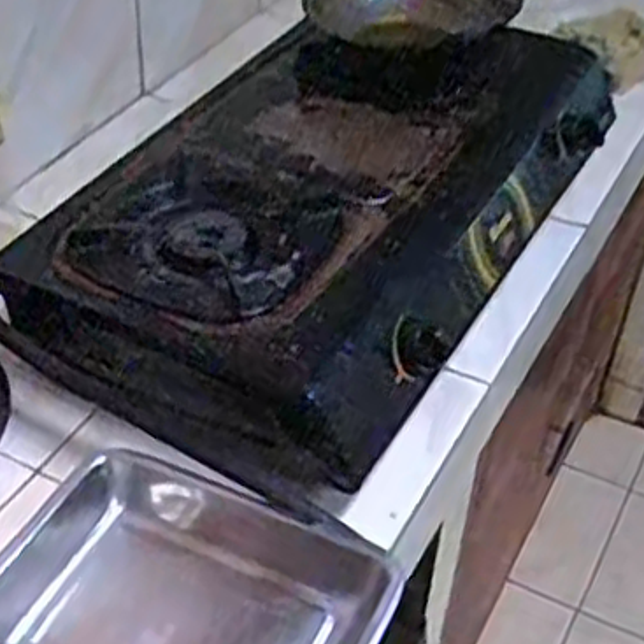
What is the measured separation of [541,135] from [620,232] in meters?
0.310

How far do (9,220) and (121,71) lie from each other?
0.287m

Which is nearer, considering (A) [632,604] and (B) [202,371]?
(B) [202,371]

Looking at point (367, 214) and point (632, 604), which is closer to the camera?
point (367, 214)

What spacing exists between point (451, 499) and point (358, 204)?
1.872ft

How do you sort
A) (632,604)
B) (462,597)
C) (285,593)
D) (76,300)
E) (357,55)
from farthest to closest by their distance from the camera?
(632,604)
(462,597)
(357,55)
(76,300)
(285,593)

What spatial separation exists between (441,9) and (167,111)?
0.365 meters

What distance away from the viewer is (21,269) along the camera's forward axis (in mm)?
910

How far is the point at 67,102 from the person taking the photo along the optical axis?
1.273 m

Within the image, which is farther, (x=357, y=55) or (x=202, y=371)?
(x=357, y=55)

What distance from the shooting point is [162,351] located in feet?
2.885

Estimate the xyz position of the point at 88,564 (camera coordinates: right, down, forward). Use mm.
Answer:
(-182, 189, 821)

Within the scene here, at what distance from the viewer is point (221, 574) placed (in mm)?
820

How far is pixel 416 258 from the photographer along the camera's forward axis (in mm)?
988

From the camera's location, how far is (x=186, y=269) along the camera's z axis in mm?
936

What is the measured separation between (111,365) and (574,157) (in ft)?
1.885

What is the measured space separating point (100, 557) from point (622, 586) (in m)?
1.153

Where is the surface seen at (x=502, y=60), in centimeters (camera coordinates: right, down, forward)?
(18.5, -26.9, 113.8)

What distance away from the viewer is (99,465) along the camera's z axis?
858mm

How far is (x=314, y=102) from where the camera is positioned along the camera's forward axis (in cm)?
115.1

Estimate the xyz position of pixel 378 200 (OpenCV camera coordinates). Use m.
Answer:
(0.051, -0.110, 0.990)

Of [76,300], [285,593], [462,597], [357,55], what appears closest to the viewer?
[285,593]

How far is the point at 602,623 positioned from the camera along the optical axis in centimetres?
169.1
